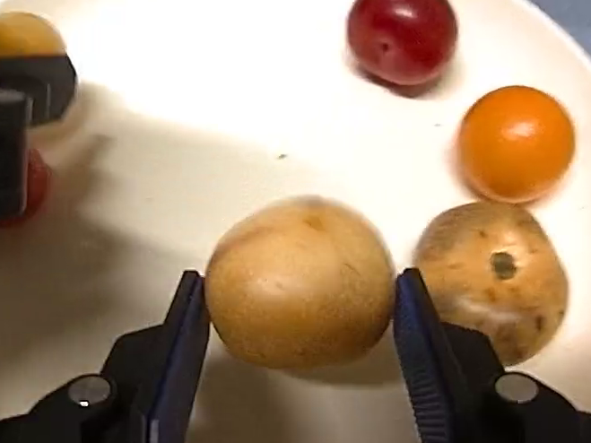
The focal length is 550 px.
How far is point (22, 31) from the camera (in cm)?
15.6
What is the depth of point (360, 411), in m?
0.133
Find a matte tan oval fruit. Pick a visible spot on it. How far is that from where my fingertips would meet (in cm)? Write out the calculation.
Where the fingertips would meet: at (308, 298), depth ≈ 12.9 cm
Matte tan oval fruit: at (301, 282), depth ≈ 10.1 cm
Forward = object depth − fingertip depth = 10.1 − 12.9 = -2.8 cm
Right of the fingertips ≈ -0.2 cm
Down from the fingertips ≈ -1.1 cm
Distance = √(forward² + right² + down²) = √((-2.8)² + (-0.2)² + (-1.1)²) = 3.0 cm
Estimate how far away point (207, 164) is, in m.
0.184
